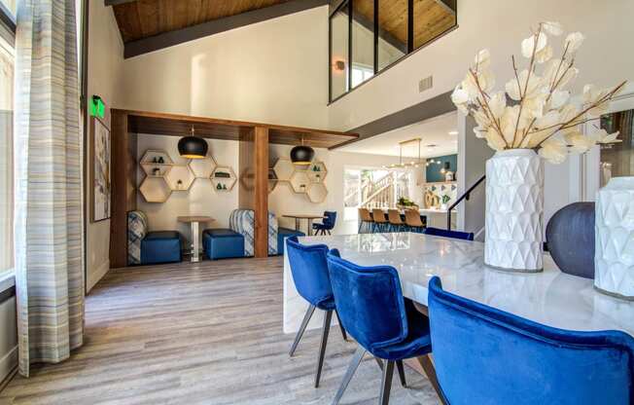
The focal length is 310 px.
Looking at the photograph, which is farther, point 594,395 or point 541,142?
point 541,142

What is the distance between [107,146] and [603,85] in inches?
239

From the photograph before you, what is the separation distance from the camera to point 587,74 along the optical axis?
3.20m

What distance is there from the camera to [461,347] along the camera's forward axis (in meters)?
0.72

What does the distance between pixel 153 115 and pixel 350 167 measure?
5.28 meters

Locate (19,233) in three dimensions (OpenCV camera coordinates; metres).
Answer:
(-1.84, 0.19, 1.93)

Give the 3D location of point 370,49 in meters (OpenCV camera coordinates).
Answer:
(1.22, -3.46, 7.06)

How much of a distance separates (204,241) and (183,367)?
4.38 meters

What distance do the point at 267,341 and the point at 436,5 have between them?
582cm

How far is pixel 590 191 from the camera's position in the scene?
3289 millimetres

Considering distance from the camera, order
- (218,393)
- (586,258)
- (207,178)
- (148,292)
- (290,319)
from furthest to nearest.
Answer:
(207,178)
(148,292)
(290,319)
(218,393)
(586,258)

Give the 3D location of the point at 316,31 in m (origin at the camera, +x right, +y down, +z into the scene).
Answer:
(-0.01, -4.35, 7.97)

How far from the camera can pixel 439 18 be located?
5.30m

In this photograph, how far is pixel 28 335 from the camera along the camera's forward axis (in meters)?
1.99

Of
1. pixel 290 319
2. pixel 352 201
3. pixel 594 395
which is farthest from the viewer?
pixel 352 201

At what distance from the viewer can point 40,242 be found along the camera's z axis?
2004 millimetres

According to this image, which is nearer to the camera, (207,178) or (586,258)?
(586,258)

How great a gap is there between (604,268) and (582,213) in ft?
0.95

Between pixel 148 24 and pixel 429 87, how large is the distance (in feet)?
16.8

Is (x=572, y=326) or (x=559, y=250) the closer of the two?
(x=572, y=326)

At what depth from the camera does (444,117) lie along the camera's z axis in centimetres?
498

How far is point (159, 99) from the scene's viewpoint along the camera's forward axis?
630 centimetres

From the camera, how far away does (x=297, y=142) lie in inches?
290
